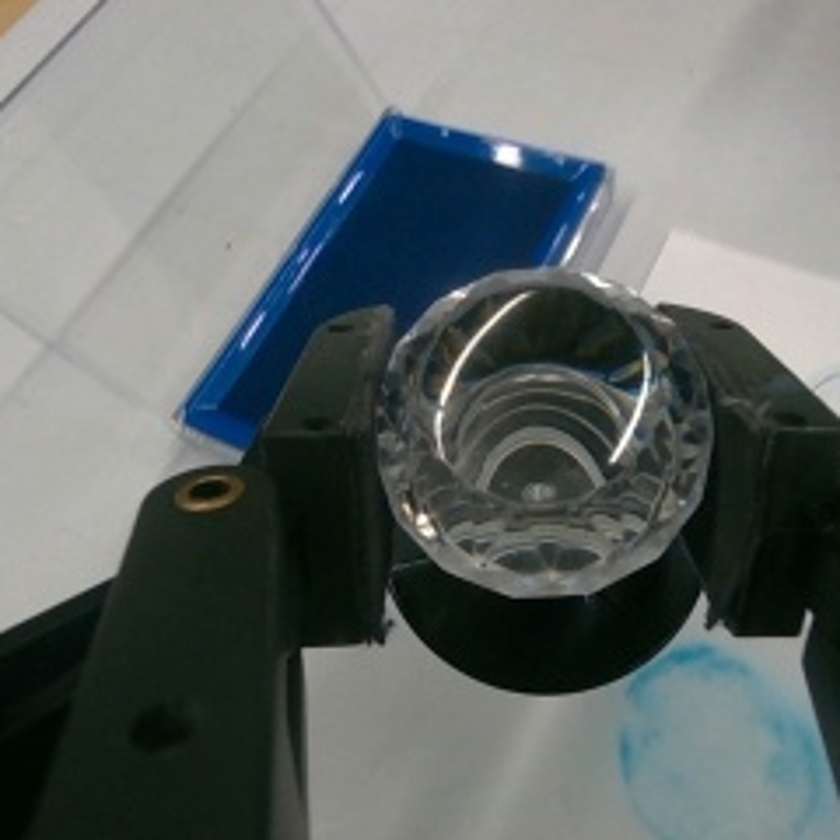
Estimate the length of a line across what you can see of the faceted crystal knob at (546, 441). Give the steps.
Physical span ≈ 4.1 cm
Edge pixels: (546, 271), (546, 596)
Span in the image = 596 − 271 = 325 px
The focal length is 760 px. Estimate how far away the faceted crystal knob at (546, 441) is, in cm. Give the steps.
Distance = focal length × physical span ÷ span in the image = 760 × 4.1 ÷ 325 = 9.6 cm
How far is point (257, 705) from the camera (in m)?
0.053
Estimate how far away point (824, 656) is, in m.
0.081
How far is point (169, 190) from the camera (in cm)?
29.0
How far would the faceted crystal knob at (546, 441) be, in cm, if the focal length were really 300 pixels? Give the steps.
Distance = focal length × physical span ÷ span in the image = 300 × 4.1 ÷ 325 = 3.8 cm
